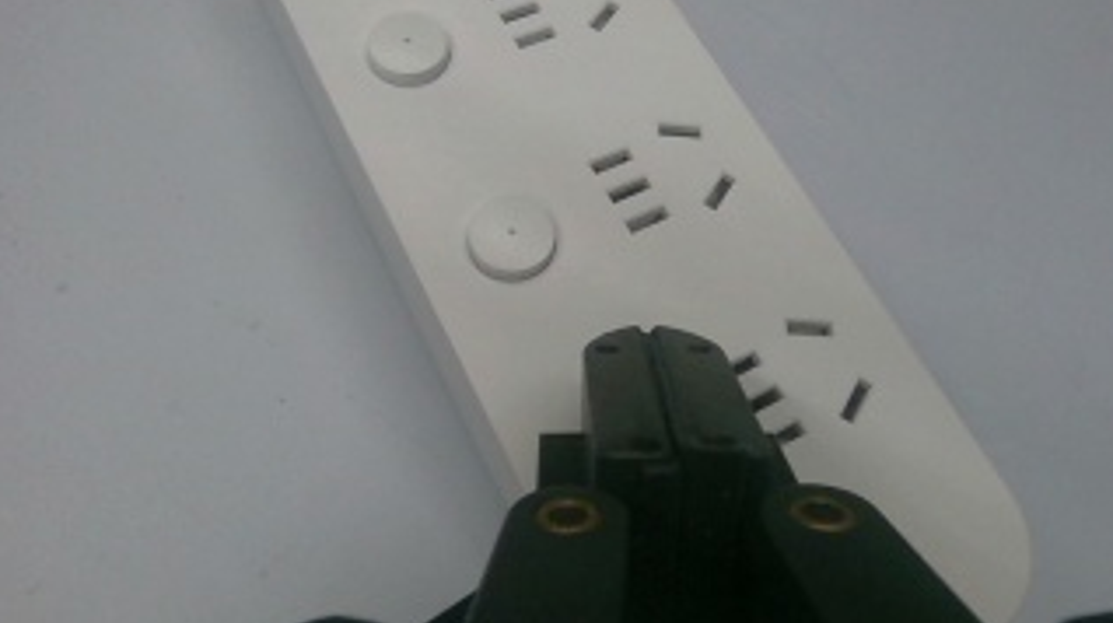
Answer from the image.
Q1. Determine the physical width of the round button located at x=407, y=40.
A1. 1.4 centimeters

